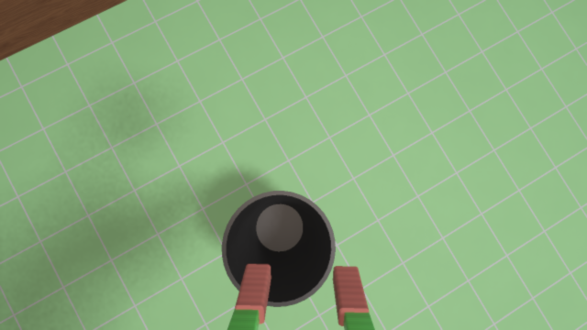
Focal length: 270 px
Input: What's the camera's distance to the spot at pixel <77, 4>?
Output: That's 19.4 inches.
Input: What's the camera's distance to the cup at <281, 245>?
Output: That's 11.3 inches.
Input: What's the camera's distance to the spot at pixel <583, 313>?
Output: That's 11.8 inches.
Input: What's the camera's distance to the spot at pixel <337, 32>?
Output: That's 12.5 inches.
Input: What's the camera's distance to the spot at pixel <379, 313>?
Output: That's 11.4 inches.
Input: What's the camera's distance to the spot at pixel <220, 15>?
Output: That's 12.3 inches.
